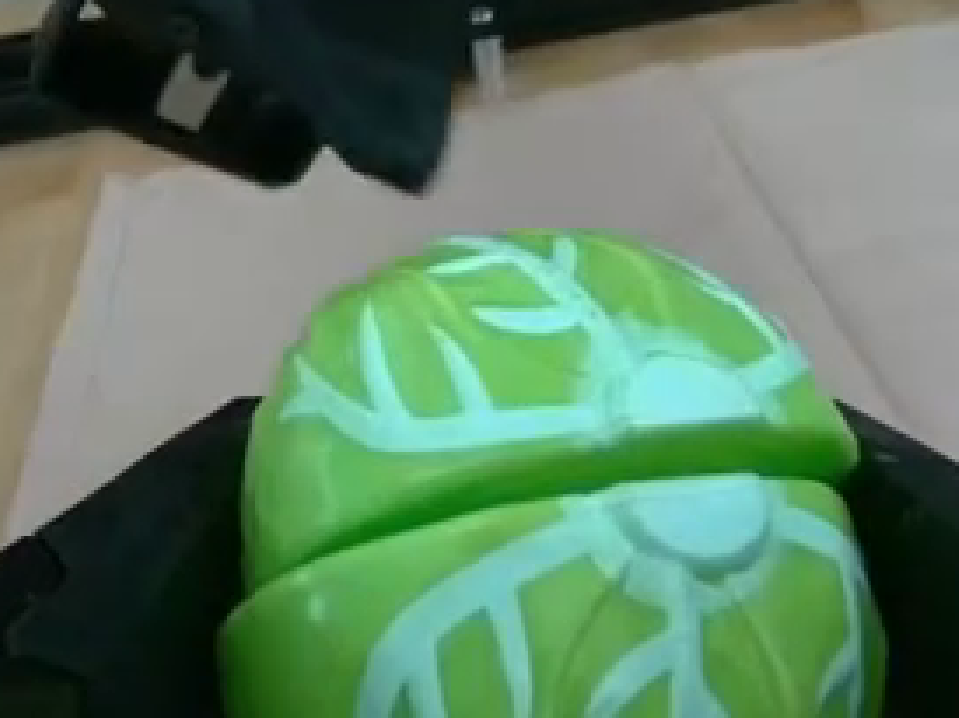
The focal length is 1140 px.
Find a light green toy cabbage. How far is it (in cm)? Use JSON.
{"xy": [551, 639], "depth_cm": 6.6}
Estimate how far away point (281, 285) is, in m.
0.369
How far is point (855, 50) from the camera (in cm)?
43.3
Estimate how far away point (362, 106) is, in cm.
14.0
